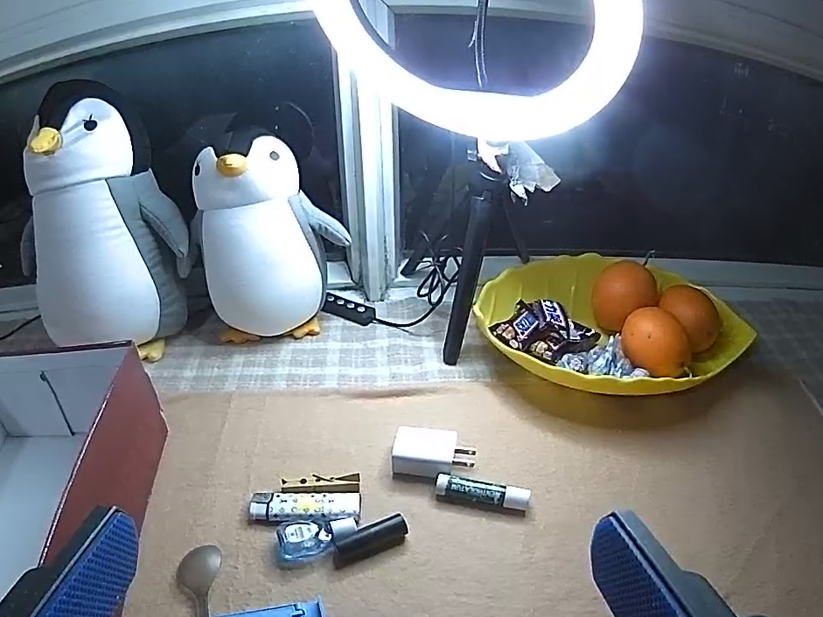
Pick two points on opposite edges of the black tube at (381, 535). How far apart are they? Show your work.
Actual size ~ 5.5 cm
Edges: (333, 554), (407, 526)
Size in the image = sqrt((407 - 333)**2 + (554 - 526)**2) = 79 px
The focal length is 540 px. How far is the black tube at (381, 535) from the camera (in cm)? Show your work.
Distance from the camera = focal length * actual size / size in the image = 540 * 5.5 / 79 = 37.6 cm
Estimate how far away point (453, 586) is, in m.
0.338
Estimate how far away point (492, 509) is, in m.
0.386
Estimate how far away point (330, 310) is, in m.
0.606
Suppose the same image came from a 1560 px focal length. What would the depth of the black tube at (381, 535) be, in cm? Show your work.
Distance from the camera = focal length * actual size / size in the image = 1560 * 5.5 / 79 = 108.6 cm
